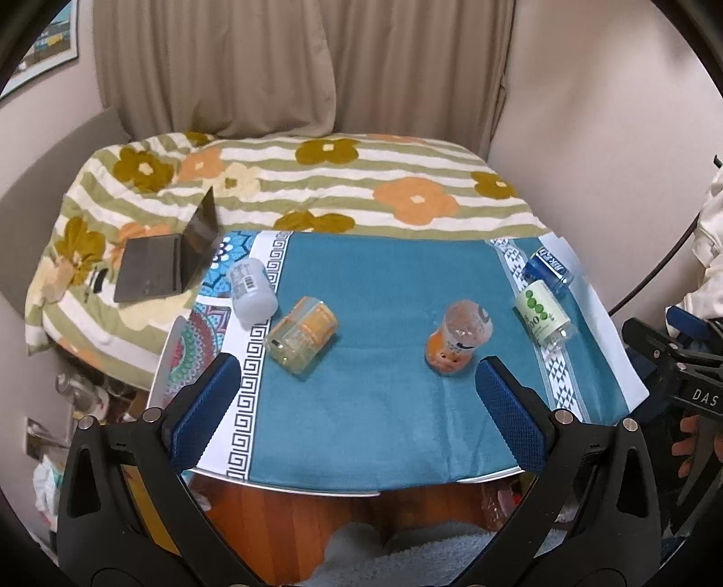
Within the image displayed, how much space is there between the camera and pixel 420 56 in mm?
1063

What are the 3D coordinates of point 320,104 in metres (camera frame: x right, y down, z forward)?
(-0.183, -0.807, 1.114)

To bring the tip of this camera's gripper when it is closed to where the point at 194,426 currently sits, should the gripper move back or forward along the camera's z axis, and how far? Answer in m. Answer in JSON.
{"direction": "back", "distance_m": 0.064}

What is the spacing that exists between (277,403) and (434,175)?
99.5 centimetres

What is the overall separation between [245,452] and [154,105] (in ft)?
5.28

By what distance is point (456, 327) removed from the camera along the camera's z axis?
284 millimetres

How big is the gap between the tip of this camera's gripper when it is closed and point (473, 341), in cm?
19.3

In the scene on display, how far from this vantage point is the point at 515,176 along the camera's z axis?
118.2cm

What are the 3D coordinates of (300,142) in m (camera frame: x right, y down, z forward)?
(-0.261, -0.604, 1.121)

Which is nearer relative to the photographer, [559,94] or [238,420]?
[238,420]

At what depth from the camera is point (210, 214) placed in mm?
754

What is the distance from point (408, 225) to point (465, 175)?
1.542 feet

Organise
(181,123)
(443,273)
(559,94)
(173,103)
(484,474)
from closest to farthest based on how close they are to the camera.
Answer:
(484,474)
(443,273)
(559,94)
(173,103)
(181,123)

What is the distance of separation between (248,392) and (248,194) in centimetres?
78.7

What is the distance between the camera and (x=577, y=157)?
766 millimetres

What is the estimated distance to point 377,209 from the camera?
2.829ft

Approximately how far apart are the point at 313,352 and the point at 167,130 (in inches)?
61.01

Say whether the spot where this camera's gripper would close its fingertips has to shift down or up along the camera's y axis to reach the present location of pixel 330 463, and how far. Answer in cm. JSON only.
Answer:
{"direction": "down", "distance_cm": 16.8}

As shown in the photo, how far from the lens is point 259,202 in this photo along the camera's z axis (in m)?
0.87

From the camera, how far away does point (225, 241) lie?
1.533ft

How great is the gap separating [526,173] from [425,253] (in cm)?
102.7

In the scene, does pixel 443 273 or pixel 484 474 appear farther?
pixel 443 273

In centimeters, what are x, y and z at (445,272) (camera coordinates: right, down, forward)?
(14.5, -0.9, 45.4)

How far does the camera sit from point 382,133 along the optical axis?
4.595 feet

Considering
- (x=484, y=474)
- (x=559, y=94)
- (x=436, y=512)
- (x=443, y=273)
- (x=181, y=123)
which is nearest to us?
(x=484, y=474)

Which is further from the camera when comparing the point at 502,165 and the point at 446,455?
the point at 502,165

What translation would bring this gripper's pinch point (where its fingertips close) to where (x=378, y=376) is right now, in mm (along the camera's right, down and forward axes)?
(24, 87, 201)
